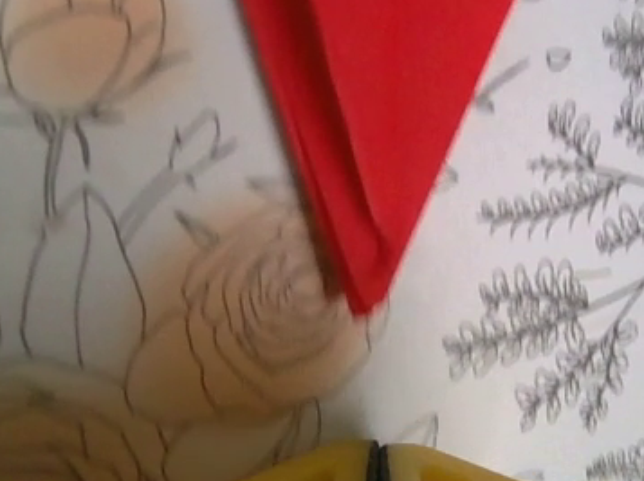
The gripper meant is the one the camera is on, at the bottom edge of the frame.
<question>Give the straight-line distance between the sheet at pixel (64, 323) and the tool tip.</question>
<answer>Approx. 1.8 inches.</answer>
